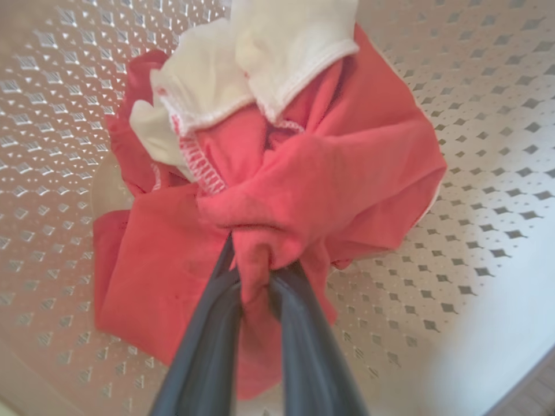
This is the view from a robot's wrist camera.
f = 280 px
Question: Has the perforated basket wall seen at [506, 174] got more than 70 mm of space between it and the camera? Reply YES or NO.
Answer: YES

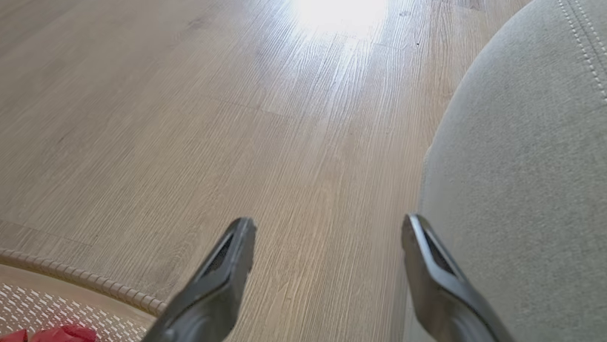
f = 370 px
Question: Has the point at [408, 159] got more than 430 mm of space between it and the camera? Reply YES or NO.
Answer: YES

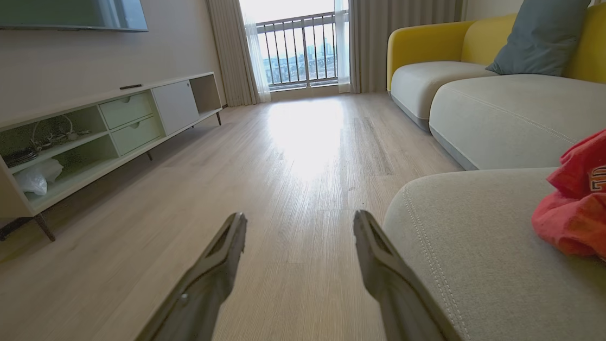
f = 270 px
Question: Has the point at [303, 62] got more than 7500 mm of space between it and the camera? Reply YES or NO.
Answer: NO

